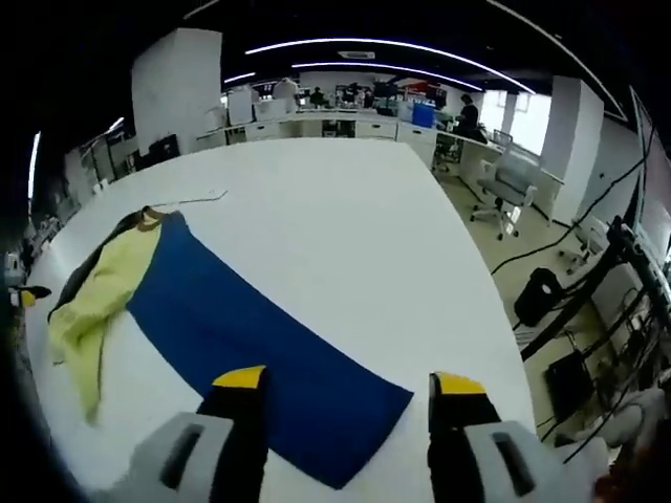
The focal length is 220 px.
Query: Estimate the distance from the camera to the point at (x=381, y=210).
[A] 34.2 centimeters
[B] 65.1 centimeters
Result: A
Query: Estimate the distance from the camera to the point at (x=266, y=89).
[A] 211.1 centimeters
[B] 365.5 centimeters
[C] 1095.7 centimeters
[D] 632.8 centimeters
Result: B
Query: Estimate the distance from the camera to the point at (x=447, y=320).
[A] 19.3 centimeters
[B] 6.9 centimeters
[C] 11.6 centimeters
[D] 32.2 centimeters
Result: A
Query: Estimate the distance from the camera to the point at (x=263, y=148).
[A] 262.8 centimeters
[B] 69.5 centimeters
[C] 511.2 centimeters
[D] 135.1 centimeters
Result: B
Query: Estimate the distance from the camera to the point at (x=415, y=135).
[A] 179.2 centimeters
[B] 352.9 centimeters
Result: A
Query: Estimate the distance from the camera to the point at (x=288, y=86).
[A] 305.3 centimeters
[B] 155.4 centimeters
[C] 1179.4 centimeters
[D] 600.1 centimeters
Result: A
